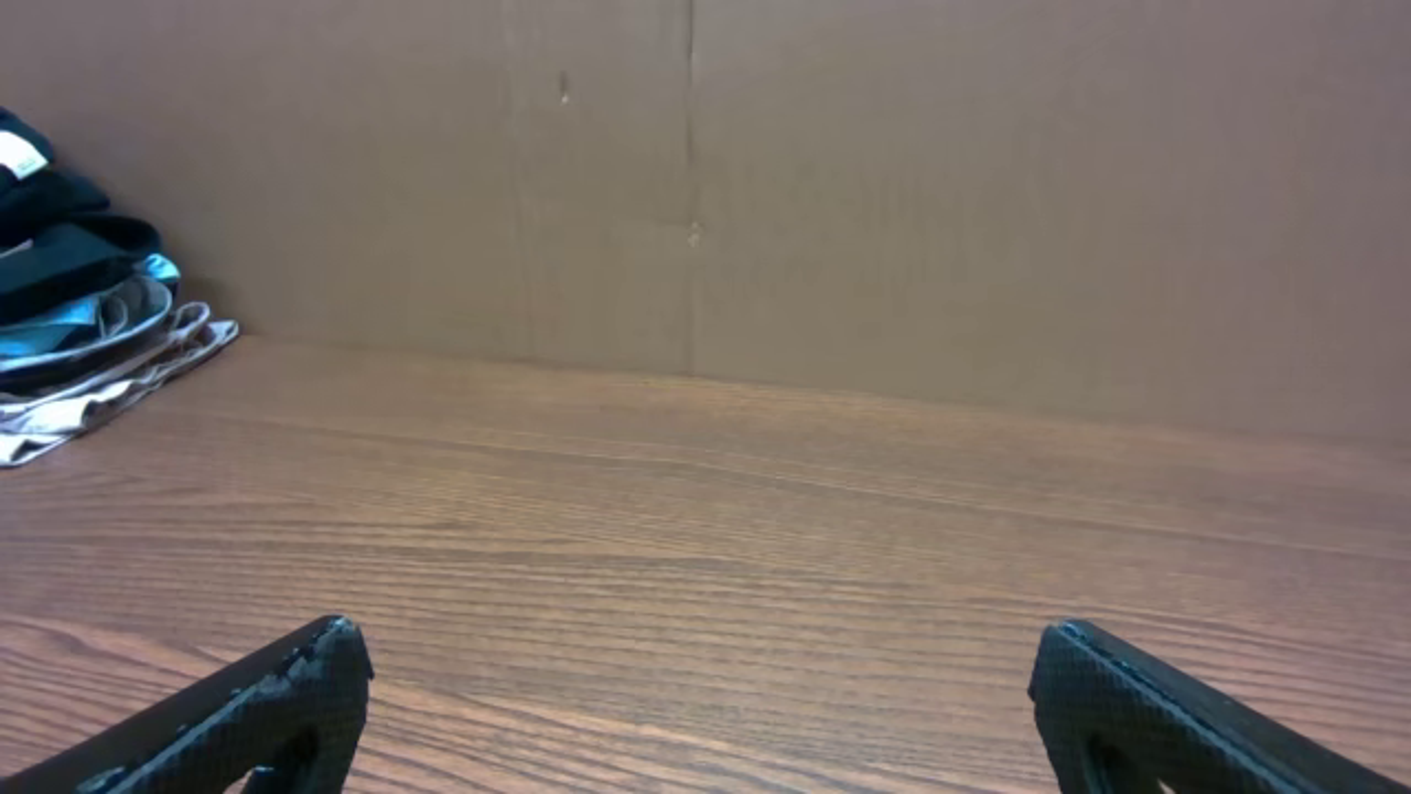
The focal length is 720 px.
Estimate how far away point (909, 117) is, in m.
0.524
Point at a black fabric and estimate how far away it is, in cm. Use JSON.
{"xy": [71, 265], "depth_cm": 52.9}
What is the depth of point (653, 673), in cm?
33.6
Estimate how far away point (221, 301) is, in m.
0.706
